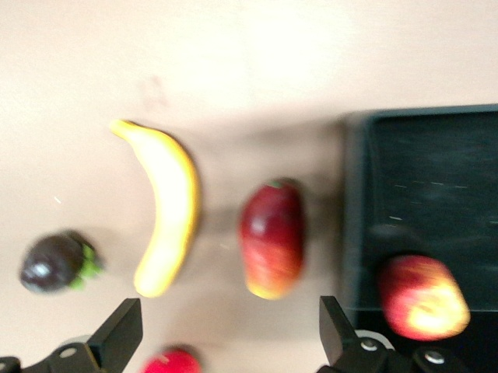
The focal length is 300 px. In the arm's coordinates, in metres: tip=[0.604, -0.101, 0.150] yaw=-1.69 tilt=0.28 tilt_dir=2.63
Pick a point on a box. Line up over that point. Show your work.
Box: pixel (435, 172)
Where the gripper would land: (251, 222)
Offset right in the picture ~ 0.170 m
Offset up in the picture ~ 0.030 m
Picture right, in the arm's axes = (cos(yaw), sin(yaw)) = (cos(-1.69), sin(-1.69)) = (-0.119, -0.993)
Picture up, in the arm's axes = (-sin(yaw), cos(yaw)) = (0.993, -0.119)
Move = offset right * picture right + offset up * picture up = 0.170 * (-0.119, -0.993) + 0.030 * (0.993, -0.119) = (0.010, -0.172) m
Goal = tip + move = (0.604, -0.101) + (0.010, -0.172) = (0.614, -0.273) m
Length of the move = sqrt(0.010**2 + (-0.172)**2) = 0.172 m
Lined up already (within 0.02 m)? 0.172 >= 0.02, so no
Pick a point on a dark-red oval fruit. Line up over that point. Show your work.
Dark-red oval fruit: pixel (271, 237)
Where the gripper would land: (251, 222)
Offset right in the picture ~ 0.017 m
Offset up in the picture ~ -0.013 m
Picture right, in the arm's axes = (cos(yaw), sin(yaw)) = (cos(-1.69), sin(-1.69)) = (-0.119, -0.993)
Picture up, in the arm's axes = (-sin(yaw), cos(yaw)) = (0.993, -0.119)
Move = offset right * picture right + offset up * picture up = 0.017 * (-0.119, -0.993) + (-0.013) * (0.993, -0.119) = (-0.015, -0.015) m
Goal = tip + move = (0.604, -0.101) + (-0.015, -0.015) = (0.589, -0.116) m
Length of the move = sqrt((-0.015)**2 + (-0.015)**2) = 0.021 m
Lined up already (within 0.02 m)? 0.021 >= 0.02, so no
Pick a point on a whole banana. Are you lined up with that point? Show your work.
Whole banana: pixel (167, 207)
Where the gripper would land: (251, 222)
Offset right in the picture ~ -0.086 m
Offset up in the picture ~ 0.000 m
Picture right, in the arm's axes = (cos(yaw), sin(yaw)) = (cos(-1.69), sin(-1.69)) = (-0.119, -0.993)
Picture up, in the arm's axes = (-sin(yaw), cos(yaw)) = (0.993, -0.119)
Move = offset right * picture right + offset up * picture up = -0.086 * (-0.119, -0.993) + 0.000 * (0.993, -0.119) = (0.010, 0.085) m
Goal = tip + move = (0.604, -0.101) + (0.010, 0.085) = (0.614, -0.016) m
Length of the move = sqrt(0.010**2 + 0.085**2) = 0.086 m
Lined up (within 0.02 m)? 0.086 >= 0.02, so no
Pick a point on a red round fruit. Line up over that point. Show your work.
Red round fruit: pixel (172, 361)
Where the gripper would land: (251, 222)
Offset right in the picture ~ -0.100 m
Offset up in the picture ~ -0.194 m
Picture right, in the arm's axes = (cos(yaw), sin(yaw)) = (cos(-1.69), sin(-1.69)) = (-0.119, -0.993)
Picture up, in the arm's axes = (-sin(yaw), cos(yaw)) = (0.993, -0.119)
Move = offset right * picture right + offset up * picture up = -0.100 * (-0.119, -0.993) + (-0.194) * (0.993, -0.119) = (-0.181, 0.122) m
Goal = tip + move = (0.604, -0.101) + (-0.181, 0.122) = (0.423, 0.021) m
Length of the move = sqrt((-0.181)**2 + 0.122**2) = 0.218 m
Lined up already (within 0.02 m)? 0.218 >= 0.02, so no
